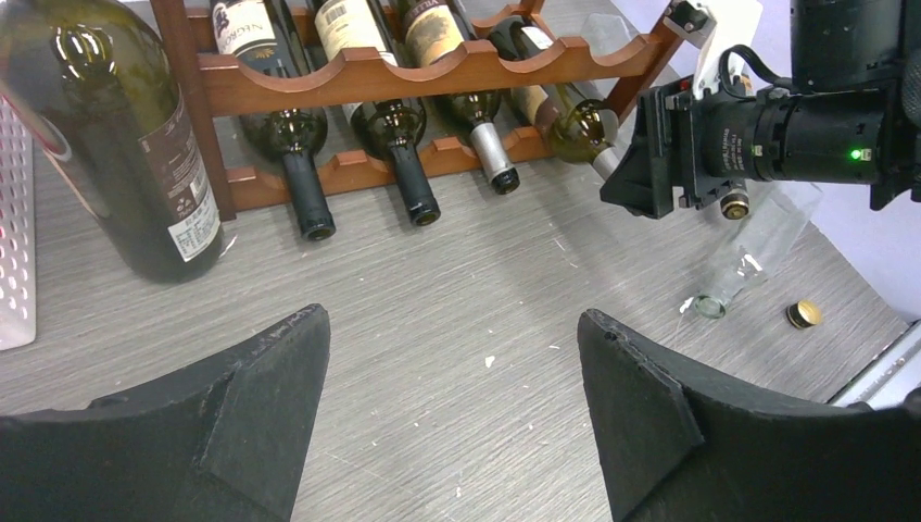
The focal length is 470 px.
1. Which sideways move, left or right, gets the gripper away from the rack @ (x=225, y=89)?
right
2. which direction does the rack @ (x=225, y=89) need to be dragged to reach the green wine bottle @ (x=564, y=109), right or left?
right
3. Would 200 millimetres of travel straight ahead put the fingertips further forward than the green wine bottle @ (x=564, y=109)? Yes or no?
no
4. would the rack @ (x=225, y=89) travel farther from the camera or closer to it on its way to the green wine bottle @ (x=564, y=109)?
farther
